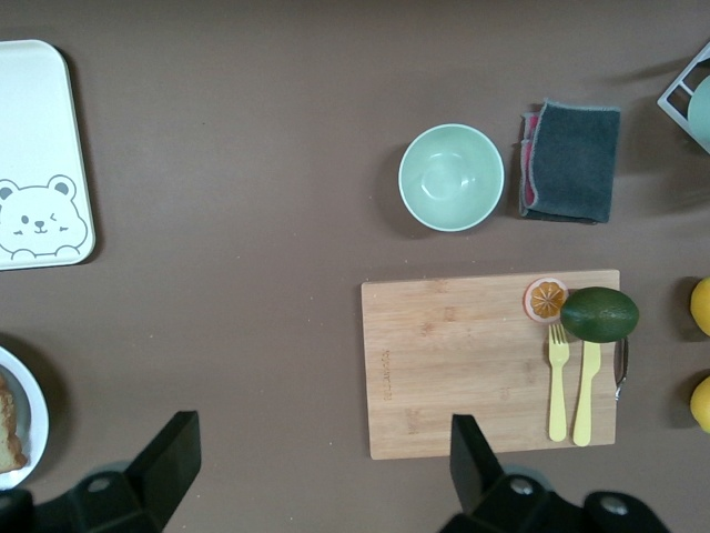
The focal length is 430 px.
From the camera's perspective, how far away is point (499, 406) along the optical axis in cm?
56.2

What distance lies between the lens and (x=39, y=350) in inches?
22.13

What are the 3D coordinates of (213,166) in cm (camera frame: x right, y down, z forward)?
(-18.0, -12.8, 53.4)

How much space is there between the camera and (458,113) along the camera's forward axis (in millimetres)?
528

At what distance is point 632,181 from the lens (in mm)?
538

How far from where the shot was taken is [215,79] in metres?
0.521

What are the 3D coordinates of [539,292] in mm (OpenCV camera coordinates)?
(229, 30, 538)

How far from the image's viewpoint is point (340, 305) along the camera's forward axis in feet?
1.827

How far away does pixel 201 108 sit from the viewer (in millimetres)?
525

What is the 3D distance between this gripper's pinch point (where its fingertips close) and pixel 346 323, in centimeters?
39.6

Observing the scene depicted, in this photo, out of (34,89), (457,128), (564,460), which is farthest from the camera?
(564,460)

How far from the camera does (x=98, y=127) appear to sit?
52.7 cm

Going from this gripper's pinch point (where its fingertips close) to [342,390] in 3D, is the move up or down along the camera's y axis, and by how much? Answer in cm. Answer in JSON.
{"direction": "down", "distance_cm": 10.2}

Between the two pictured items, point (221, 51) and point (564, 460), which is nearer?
point (221, 51)

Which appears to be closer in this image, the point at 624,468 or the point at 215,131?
the point at 215,131

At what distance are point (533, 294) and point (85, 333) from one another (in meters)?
0.581

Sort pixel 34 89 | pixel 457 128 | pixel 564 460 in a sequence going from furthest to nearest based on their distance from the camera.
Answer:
pixel 564 460 → pixel 34 89 → pixel 457 128

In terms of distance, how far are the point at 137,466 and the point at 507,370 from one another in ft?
1.688

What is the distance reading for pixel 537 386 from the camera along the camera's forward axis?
55.8 centimetres

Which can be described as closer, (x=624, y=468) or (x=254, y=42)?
(x=254, y=42)

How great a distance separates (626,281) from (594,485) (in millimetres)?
288

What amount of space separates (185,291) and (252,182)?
0.165 metres

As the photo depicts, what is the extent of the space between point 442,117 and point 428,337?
27.5cm

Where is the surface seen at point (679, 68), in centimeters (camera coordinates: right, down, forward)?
(39.4, -24.5, 52.2)

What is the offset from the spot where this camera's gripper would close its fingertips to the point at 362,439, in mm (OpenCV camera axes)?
(17, 171, 416)

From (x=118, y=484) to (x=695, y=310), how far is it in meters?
0.651

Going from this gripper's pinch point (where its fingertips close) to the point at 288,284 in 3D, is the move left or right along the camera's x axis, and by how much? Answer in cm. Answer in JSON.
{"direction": "left", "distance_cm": 7.7}
